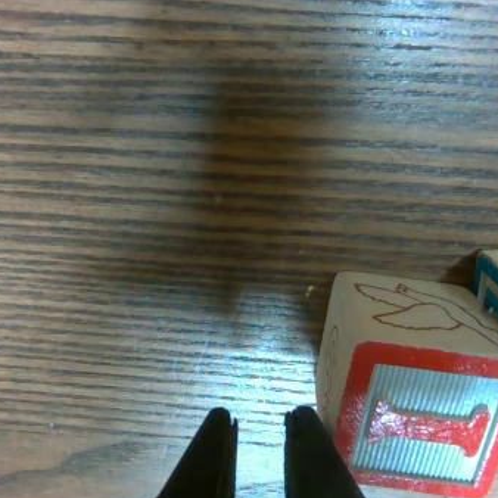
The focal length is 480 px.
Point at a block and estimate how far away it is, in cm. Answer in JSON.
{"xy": [423, 367], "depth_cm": 7.6}
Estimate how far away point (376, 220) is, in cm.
9.9
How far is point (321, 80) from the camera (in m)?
0.09
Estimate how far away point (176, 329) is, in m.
0.11
